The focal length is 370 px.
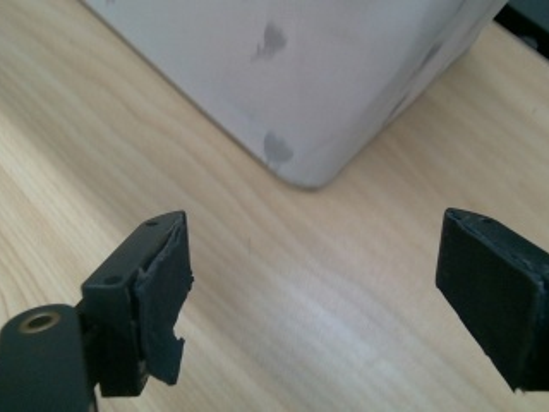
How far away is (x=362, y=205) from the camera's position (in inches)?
8.84

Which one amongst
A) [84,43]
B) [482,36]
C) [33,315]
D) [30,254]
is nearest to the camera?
[33,315]

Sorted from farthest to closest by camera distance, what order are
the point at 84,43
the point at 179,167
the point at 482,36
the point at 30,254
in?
the point at 482,36 → the point at 84,43 → the point at 179,167 → the point at 30,254

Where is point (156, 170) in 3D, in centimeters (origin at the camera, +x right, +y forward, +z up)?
(-6.3, 20.2, 1.9)

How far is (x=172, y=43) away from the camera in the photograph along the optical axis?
0.204m

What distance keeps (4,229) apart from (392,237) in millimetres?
197

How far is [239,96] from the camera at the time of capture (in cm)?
19.5

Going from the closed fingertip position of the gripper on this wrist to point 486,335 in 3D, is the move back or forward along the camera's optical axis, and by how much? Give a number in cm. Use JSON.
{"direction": "back", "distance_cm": 3.4}

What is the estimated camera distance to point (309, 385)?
170mm

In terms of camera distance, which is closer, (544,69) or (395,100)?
(395,100)

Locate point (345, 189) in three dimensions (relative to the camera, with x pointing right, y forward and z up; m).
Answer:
(0.044, 0.227, 0.010)

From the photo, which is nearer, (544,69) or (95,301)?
(95,301)

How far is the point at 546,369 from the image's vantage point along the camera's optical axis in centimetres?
6.6

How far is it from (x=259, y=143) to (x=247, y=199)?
0.105 ft

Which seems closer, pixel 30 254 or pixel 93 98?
pixel 30 254

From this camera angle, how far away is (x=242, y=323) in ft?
0.576

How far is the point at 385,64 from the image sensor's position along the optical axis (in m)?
0.139

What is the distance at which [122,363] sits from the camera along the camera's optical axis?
0.221 feet

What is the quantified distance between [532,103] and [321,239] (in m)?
0.250

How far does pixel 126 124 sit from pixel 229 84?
64 mm

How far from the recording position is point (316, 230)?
20.8 centimetres

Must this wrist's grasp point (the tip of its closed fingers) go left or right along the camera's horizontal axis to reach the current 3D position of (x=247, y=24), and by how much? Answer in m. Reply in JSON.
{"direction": "left", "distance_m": 0.023}

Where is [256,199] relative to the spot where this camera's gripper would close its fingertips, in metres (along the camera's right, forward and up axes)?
(-0.022, 0.096, 0.010)

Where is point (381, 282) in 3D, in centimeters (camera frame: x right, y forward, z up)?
(5.9, 20.3, -4.2)

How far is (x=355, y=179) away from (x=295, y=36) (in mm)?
105

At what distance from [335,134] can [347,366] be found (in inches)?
4.37

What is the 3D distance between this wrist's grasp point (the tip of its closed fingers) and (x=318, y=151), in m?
0.085
